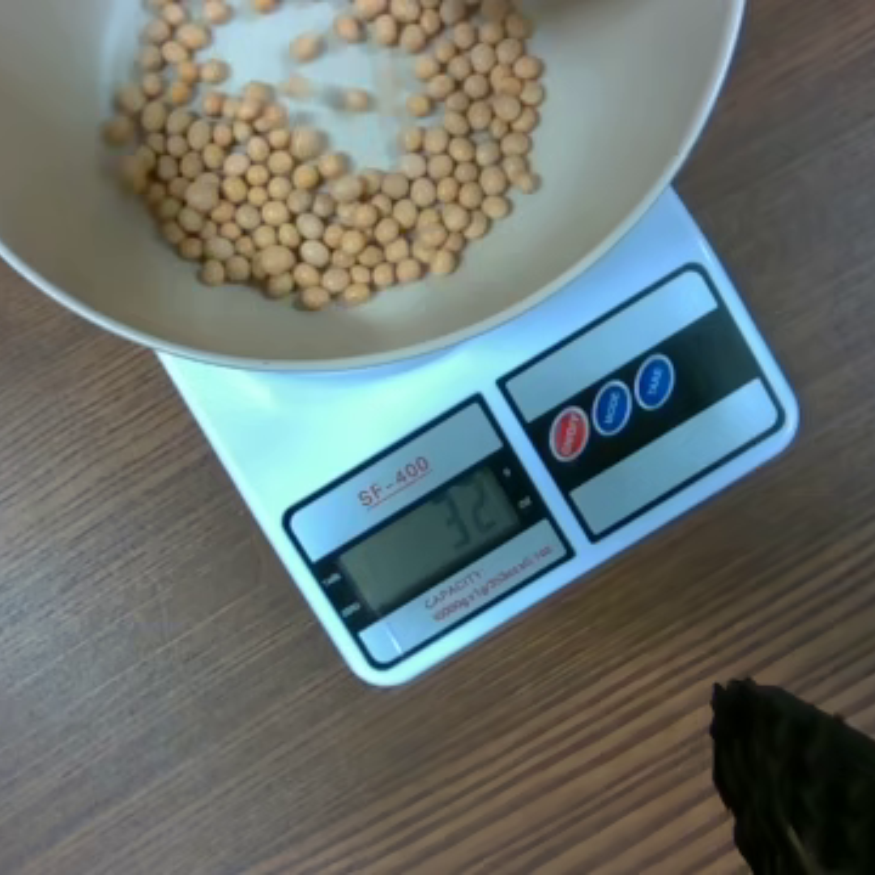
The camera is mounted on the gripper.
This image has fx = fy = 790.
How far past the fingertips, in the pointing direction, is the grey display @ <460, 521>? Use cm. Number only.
12.5
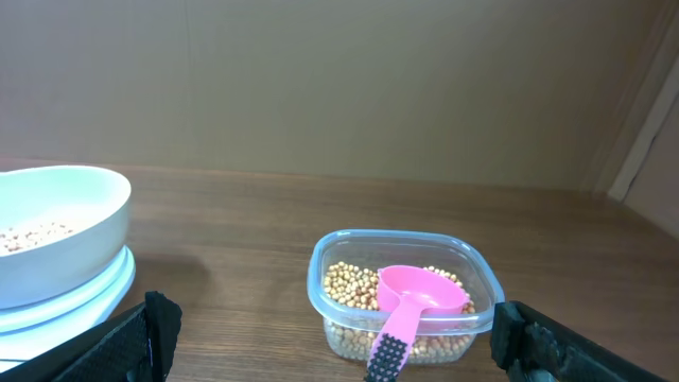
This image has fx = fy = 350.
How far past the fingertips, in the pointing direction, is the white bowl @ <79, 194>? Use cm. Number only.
26.3
